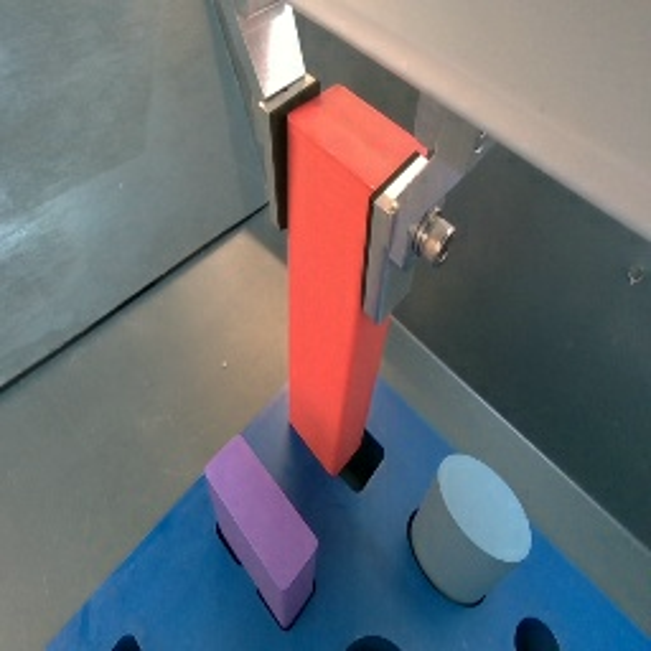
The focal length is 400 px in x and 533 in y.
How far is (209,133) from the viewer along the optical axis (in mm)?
393

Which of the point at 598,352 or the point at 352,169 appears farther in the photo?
the point at 598,352

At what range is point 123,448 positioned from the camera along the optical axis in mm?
281

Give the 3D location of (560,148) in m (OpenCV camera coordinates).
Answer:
(0.041, -0.022, 0.066)

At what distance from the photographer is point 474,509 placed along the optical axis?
0.565ft

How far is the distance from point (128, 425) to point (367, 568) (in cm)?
19.0

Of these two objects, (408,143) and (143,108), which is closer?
(408,143)

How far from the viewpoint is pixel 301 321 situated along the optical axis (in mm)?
174

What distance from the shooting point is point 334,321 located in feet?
0.507

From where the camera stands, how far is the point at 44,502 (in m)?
0.260

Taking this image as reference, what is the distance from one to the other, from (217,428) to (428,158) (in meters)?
0.232

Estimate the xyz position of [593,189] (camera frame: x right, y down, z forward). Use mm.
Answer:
(46, -17, 65)

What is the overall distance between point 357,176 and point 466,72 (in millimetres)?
43

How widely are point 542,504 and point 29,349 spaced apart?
1.289 ft

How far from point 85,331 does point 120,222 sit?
0.251 ft

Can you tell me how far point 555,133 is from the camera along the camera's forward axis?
0.065 metres

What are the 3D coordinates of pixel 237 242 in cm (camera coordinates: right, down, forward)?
(-8.0, -6.2, 39.5)

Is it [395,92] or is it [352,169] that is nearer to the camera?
[352,169]

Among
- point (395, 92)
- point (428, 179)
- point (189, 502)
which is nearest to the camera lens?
point (428, 179)

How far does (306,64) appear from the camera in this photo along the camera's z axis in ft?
1.158

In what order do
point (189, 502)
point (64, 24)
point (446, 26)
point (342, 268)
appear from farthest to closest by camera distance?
1. point (64, 24)
2. point (189, 502)
3. point (342, 268)
4. point (446, 26)

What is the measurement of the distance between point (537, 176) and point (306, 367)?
7.34 inches

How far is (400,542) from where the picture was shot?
0.213 m
